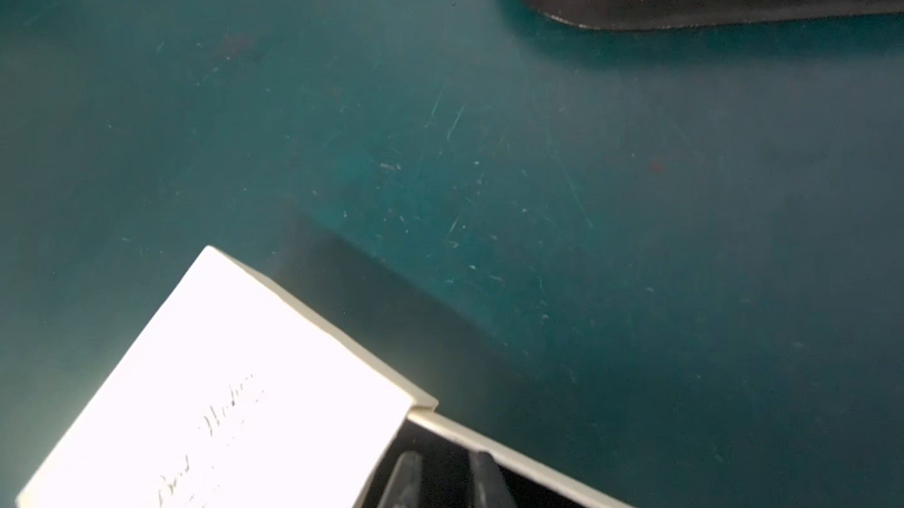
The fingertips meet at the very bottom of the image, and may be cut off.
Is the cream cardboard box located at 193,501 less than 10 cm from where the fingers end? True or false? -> True.
